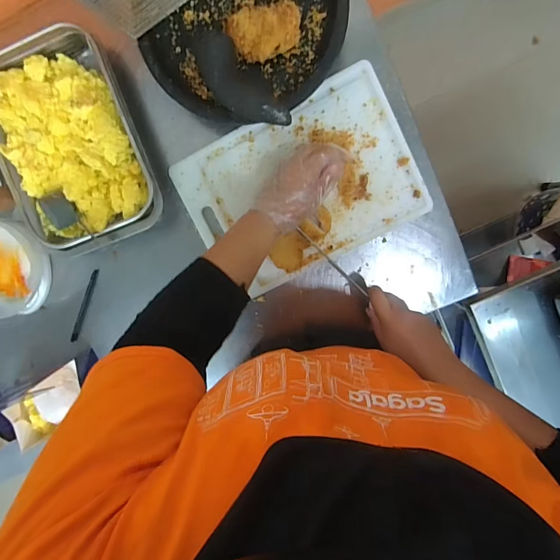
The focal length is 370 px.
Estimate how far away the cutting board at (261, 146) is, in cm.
56.1
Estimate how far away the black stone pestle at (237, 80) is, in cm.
48.9
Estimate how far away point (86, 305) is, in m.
0.62
